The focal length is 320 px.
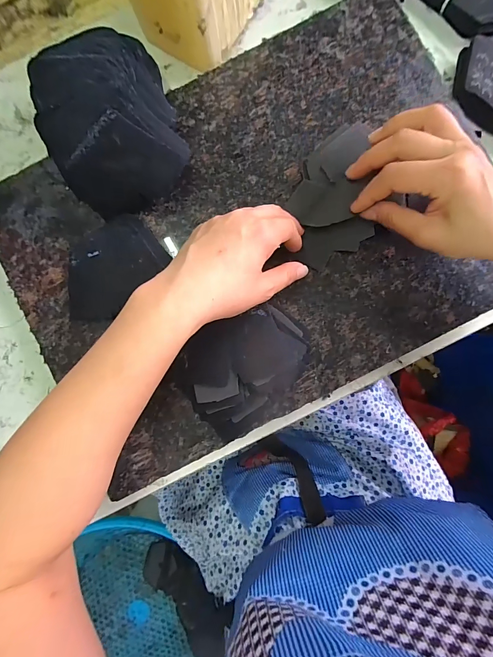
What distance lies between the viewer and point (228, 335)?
276 mm

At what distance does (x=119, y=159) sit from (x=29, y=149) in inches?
6.58

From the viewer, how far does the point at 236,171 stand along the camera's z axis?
0.333 metres

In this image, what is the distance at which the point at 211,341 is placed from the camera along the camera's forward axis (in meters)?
0.277

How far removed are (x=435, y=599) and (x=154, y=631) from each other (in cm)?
87.2

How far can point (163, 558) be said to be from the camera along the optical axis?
0.737m

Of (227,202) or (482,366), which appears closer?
(227,202)

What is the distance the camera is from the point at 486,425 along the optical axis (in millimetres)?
762

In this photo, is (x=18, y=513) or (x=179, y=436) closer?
(x=18, y=513)

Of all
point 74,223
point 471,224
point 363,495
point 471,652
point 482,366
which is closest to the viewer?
point 471,652

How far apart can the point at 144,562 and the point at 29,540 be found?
30.12 inches

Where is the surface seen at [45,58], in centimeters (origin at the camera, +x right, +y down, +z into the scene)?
(-16.1, -21.6, 25.6)

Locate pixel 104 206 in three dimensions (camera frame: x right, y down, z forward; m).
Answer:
(-0.139, -0.120, 0.314)

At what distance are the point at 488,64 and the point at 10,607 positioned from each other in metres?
0.577

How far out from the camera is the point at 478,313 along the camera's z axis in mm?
316

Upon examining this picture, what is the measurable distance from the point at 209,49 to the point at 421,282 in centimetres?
32.3

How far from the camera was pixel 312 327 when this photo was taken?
1.054ft

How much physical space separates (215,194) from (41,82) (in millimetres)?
165

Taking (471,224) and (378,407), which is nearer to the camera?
(471,224)

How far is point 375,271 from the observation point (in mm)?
322

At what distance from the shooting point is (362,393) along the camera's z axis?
0.430 metres

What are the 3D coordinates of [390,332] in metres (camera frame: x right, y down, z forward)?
(0.143, 0.004, 0.318)

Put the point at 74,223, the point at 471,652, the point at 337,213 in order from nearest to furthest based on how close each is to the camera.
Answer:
the point at 471,652 < the point at 337,213 < the point at 74,223
